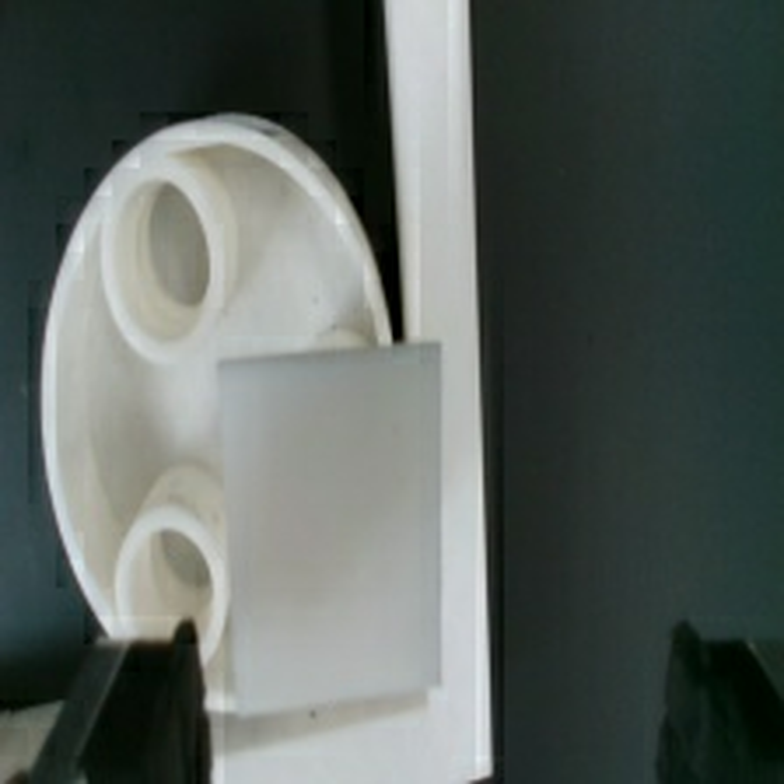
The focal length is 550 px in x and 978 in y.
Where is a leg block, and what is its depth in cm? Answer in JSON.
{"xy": [334, 526], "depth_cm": 9.1}
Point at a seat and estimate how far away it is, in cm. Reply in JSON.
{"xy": [159, 351], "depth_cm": 15.5}
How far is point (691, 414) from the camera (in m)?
0.203
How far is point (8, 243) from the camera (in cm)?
17.5
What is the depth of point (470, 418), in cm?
16.3
